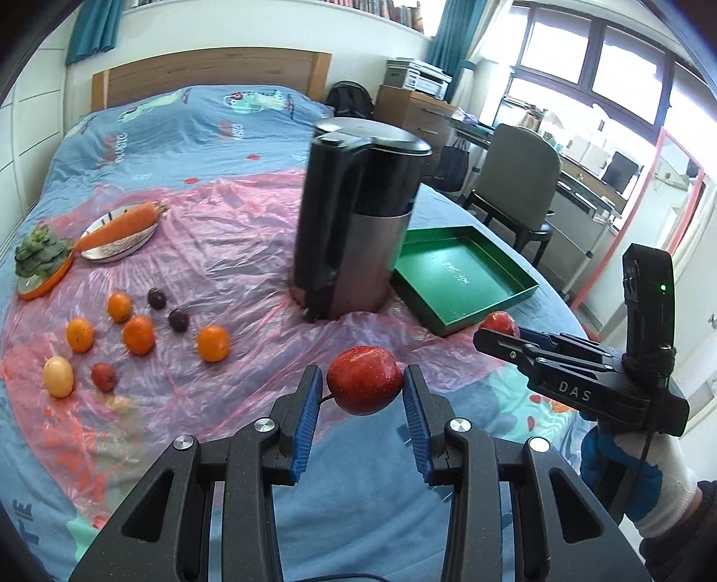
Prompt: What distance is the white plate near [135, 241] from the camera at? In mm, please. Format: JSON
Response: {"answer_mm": 360}

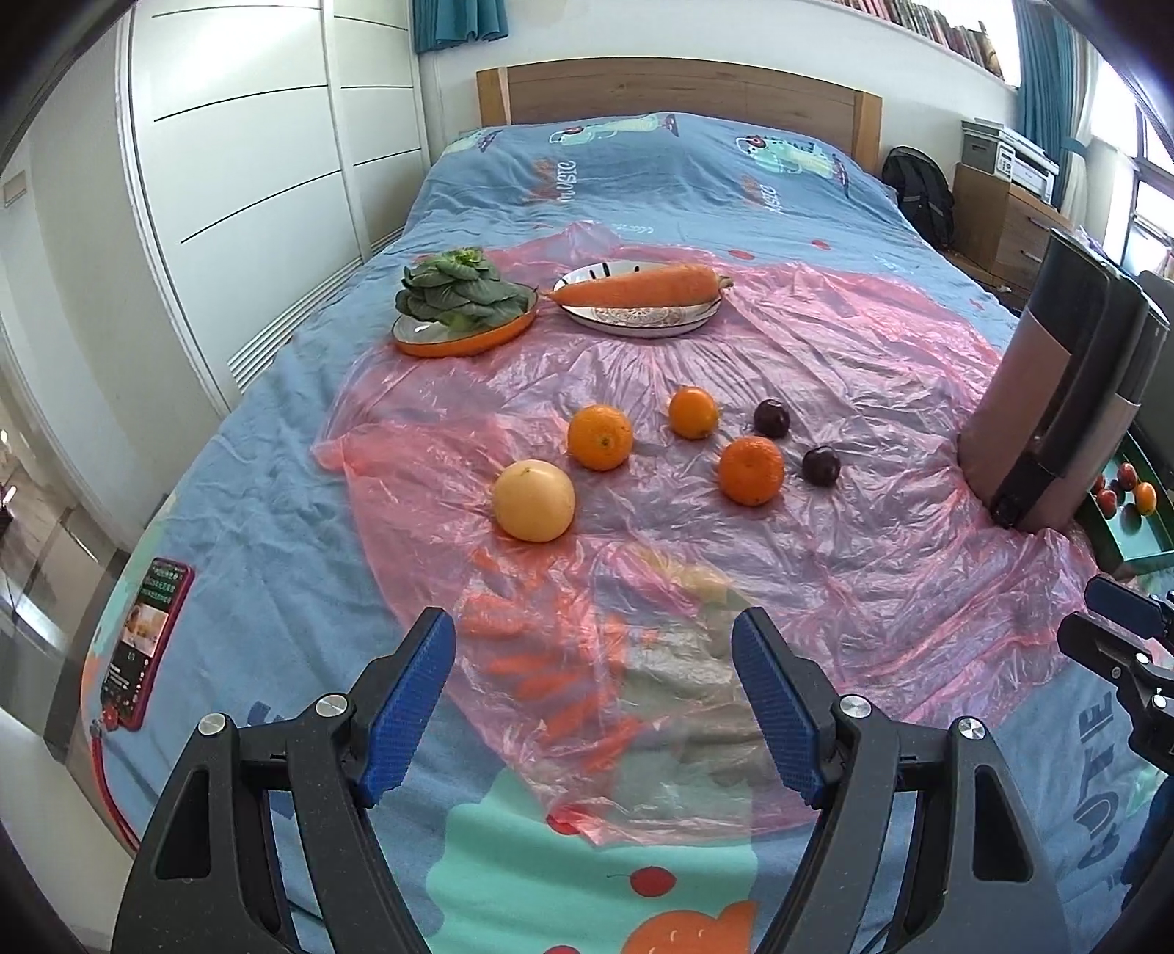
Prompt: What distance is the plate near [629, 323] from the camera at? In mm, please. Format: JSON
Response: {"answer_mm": 434}

